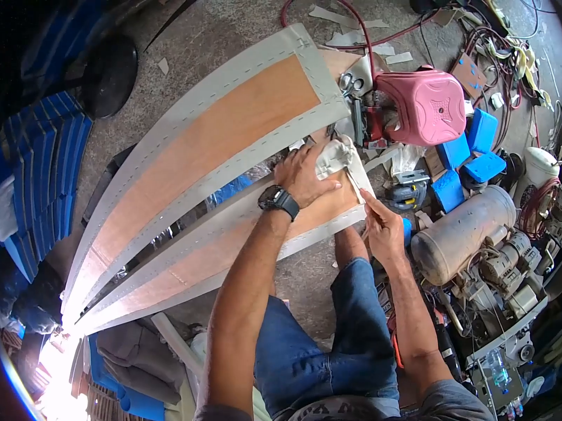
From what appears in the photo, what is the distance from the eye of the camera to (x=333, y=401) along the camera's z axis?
29.8cm

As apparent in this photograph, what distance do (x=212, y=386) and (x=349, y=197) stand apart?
429 millimetres

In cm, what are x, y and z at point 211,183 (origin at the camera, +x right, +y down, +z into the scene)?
(-14.0, -5.5, 41.4)

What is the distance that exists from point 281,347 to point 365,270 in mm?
311

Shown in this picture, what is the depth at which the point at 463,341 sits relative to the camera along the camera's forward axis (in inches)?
52.12

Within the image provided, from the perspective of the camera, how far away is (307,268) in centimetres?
116.3

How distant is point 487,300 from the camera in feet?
2.11

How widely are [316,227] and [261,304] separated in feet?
0.81

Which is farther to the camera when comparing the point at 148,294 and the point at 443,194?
the point at 443,194

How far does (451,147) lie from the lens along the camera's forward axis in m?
0.66

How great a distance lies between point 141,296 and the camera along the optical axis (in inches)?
25.65

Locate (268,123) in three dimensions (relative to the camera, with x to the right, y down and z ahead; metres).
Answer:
(-0.026, -0.152, 0.355)

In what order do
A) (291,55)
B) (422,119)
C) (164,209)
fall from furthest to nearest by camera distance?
(422,119) > (164,209) > (291,55)

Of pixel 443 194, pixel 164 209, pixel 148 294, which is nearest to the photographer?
pixel 164 209

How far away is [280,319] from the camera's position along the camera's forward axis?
56.9 cm

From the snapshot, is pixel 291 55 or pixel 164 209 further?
pixel 164 209

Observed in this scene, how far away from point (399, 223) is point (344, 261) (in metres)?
0.32

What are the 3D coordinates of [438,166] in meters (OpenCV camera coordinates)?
(0.704, -0.215, 0.771)

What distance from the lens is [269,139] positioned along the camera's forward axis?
0.37m

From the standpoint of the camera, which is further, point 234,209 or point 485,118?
point 485,118

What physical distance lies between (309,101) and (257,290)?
12.21 inches

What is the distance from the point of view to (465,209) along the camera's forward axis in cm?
71.8

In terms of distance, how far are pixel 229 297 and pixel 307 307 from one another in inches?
51.03
